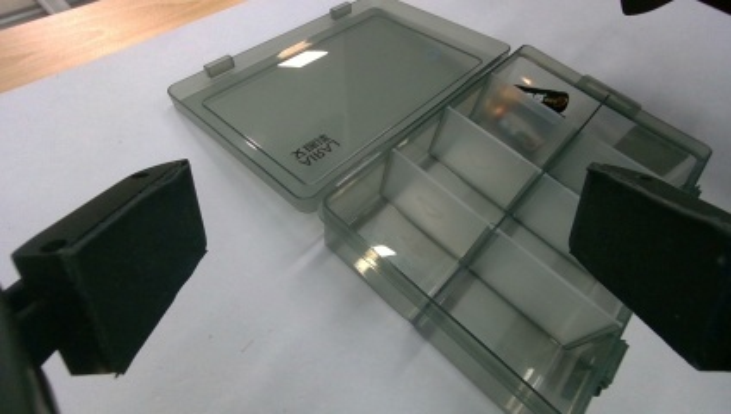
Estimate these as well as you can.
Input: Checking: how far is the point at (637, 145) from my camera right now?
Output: 239 millimetres
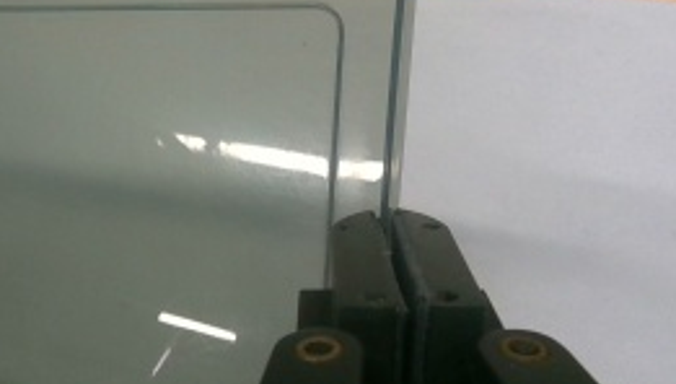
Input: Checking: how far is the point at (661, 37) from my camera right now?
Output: 189 millimetres
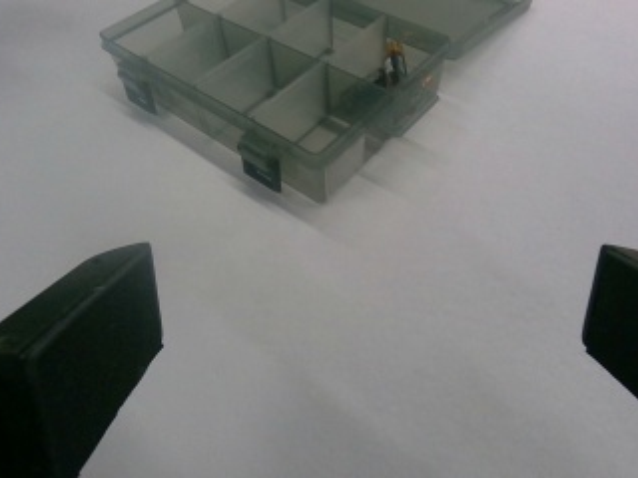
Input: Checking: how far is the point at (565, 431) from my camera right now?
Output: 176 millimetres
